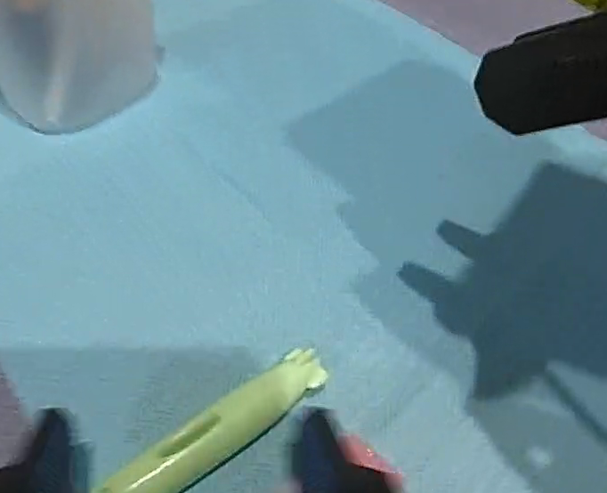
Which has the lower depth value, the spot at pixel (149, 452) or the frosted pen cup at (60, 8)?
spot at pixel (149, 452)

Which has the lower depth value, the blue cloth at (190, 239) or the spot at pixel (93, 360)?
spot at pixel (93, 360)

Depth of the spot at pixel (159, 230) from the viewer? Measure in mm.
175

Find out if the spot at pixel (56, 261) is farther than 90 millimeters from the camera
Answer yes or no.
yes

